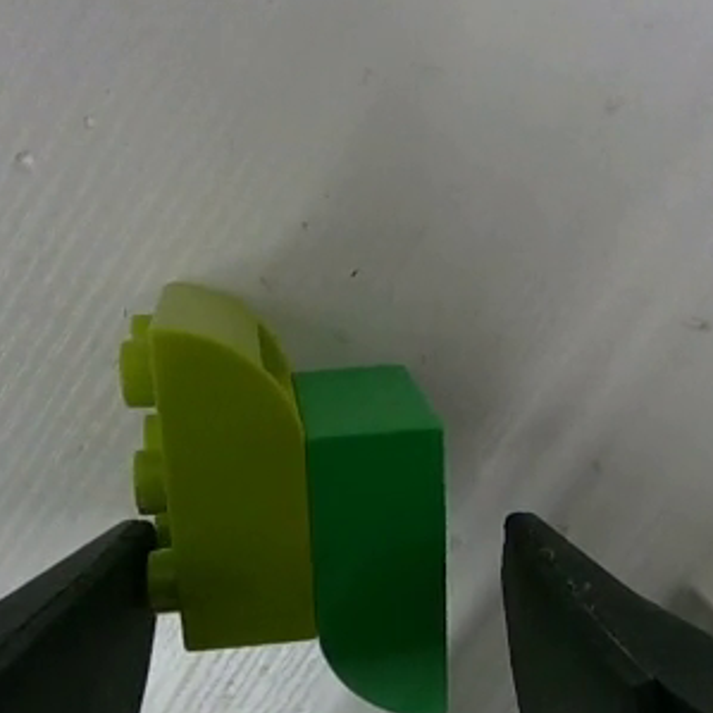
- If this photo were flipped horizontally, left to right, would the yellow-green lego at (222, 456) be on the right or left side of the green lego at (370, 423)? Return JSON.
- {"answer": "right"}
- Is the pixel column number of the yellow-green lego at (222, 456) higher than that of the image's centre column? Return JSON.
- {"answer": "no"}
